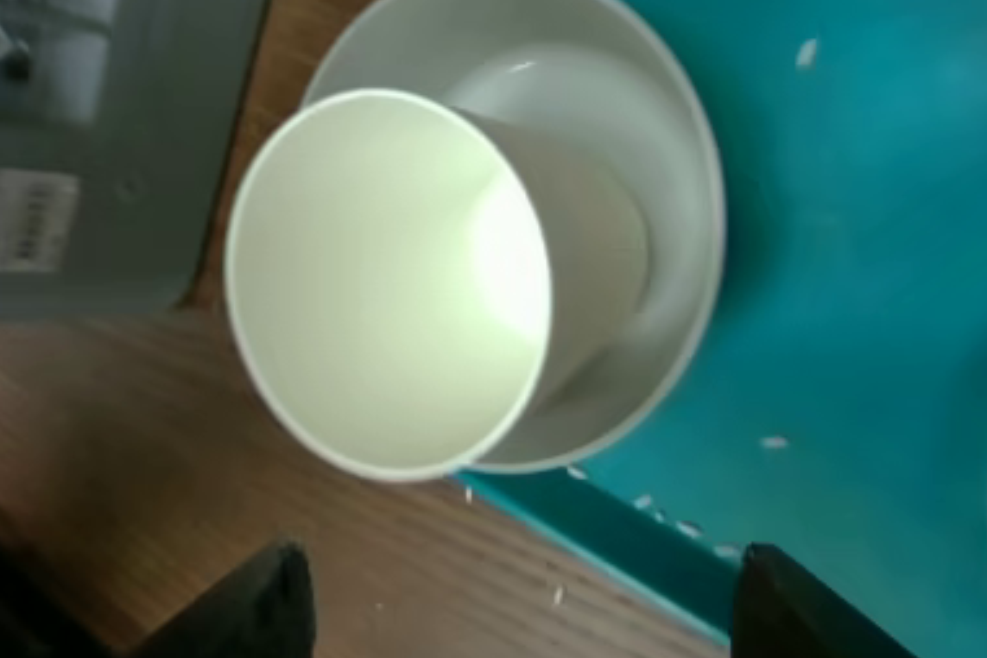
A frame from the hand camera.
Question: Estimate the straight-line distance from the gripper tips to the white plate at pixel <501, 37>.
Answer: 16.0cm.

